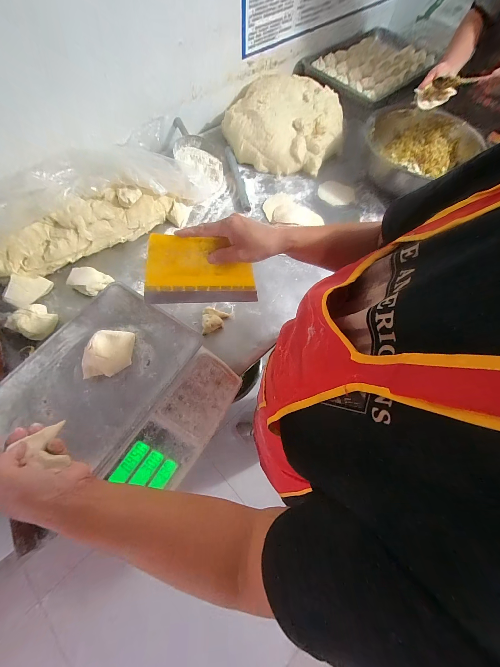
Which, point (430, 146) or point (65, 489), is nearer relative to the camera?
point (65, 489)

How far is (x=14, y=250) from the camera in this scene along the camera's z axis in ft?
1.878

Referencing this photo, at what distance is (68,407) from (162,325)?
0.691ft

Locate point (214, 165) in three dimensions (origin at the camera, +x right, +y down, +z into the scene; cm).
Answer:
(-11.5, -54.3, 78.8)

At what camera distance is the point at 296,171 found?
0.830 meters

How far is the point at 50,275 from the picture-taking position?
62.8 cm

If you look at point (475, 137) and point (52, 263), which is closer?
point (52, 263)

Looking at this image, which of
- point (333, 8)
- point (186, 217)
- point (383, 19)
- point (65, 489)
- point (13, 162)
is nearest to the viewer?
point (65, 489)

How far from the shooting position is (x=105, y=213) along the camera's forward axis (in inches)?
24.96

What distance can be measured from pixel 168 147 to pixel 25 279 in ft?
1.946

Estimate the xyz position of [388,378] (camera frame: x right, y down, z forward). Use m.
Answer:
(0.104, 0.033, 0.182)

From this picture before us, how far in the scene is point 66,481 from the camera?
0.271 metres

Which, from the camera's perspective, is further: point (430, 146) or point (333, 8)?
point (333, 8)

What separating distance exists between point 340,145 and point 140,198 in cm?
70.9

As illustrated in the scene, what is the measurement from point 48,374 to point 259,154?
861 mm

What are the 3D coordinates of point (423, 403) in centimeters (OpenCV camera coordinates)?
(11.1, 4.5, 15.7)

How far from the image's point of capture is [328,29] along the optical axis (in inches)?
42.28

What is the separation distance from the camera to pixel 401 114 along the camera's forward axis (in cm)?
83.5

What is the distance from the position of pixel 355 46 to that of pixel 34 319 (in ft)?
5.420

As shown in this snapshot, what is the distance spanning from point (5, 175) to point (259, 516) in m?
0.827

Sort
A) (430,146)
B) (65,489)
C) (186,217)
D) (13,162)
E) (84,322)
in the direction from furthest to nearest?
(430,146) → (186,217) → (13,162) → (84,322) → (65,489)

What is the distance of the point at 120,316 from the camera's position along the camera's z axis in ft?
1.627

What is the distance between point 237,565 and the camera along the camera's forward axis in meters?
0.237
